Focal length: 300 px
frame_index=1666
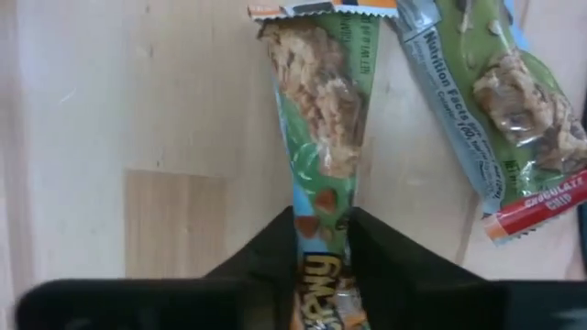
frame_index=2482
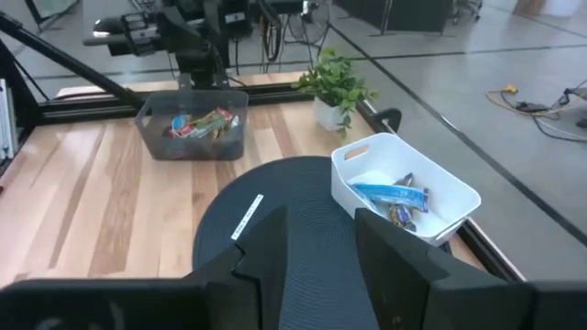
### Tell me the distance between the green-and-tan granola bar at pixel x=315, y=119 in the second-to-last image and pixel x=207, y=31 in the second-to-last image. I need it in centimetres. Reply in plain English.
Just about 5.0 cm.

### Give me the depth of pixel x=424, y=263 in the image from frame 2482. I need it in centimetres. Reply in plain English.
Somewhere near 6.5 cm.

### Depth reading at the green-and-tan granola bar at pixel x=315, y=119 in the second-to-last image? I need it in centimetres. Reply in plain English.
Close to 8.2 cm.

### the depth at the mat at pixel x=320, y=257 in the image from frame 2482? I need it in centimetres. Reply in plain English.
42.7 cm.

